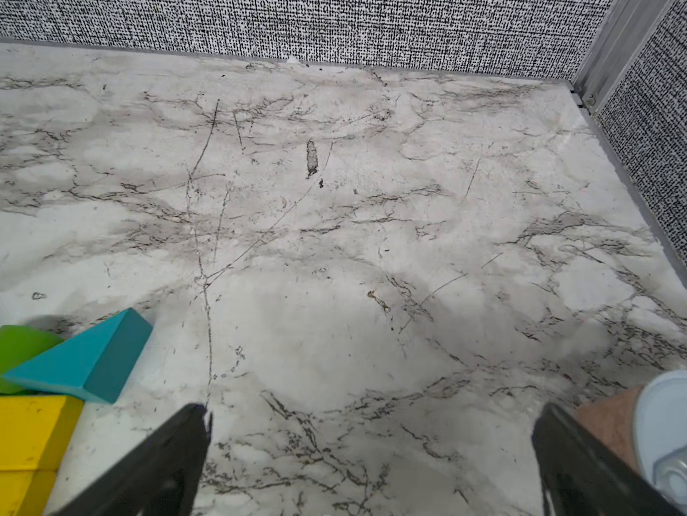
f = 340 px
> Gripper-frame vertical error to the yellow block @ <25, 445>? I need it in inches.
The up/down offset of the yellow block @ <25, 445> from the tool axis, in the gripper's own frame, is 2.6 in down.
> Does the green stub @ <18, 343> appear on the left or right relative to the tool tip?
For the green stub @ <18, 343>, it's left.
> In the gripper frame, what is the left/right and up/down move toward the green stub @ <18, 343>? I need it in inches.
In the gripper frame, pointing the fingers straight at the green stub @ <18, 343> calls for a shift of 7.6 in to the left and 1.6 in down.
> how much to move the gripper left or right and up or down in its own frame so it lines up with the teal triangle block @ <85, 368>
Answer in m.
The gripper should go 0.144 m to the left and 0.042 m down.
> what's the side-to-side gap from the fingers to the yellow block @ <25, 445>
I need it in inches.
Roughly 6.5 in to the left.
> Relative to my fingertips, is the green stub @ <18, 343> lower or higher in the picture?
In the picture, the green stub @ <18, 343> appears higher than the fingertips.
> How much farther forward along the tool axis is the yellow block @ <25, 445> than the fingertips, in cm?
Approx. 3.7 cm.
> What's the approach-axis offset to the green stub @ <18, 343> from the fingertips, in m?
Around 0.074 m to go.
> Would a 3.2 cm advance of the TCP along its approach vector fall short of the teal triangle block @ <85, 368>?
Yes.
